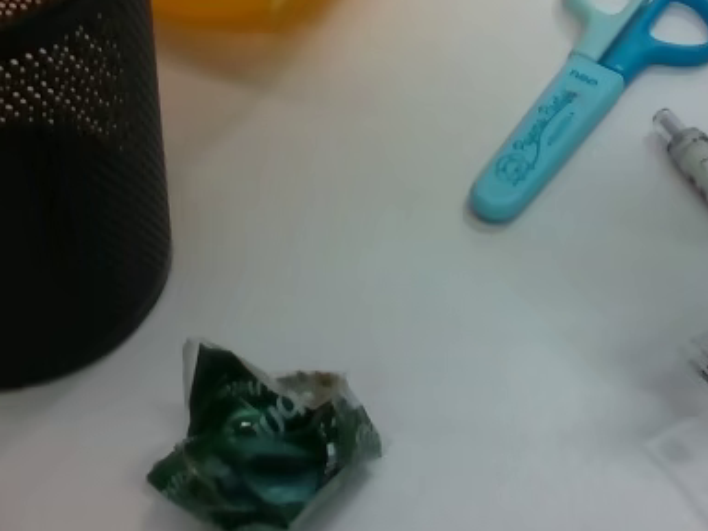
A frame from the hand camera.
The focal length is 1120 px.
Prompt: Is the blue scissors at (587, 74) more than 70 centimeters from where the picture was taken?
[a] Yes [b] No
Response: [b] No

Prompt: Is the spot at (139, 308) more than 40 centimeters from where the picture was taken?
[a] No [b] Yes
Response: [a] No

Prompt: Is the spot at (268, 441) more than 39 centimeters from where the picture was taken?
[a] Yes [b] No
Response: [b] No

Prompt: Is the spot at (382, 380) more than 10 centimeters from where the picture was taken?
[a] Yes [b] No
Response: [a] Yes

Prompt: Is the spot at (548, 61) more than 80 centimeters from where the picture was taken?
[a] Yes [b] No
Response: [b] No

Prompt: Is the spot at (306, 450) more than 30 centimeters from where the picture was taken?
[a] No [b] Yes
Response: [a] No

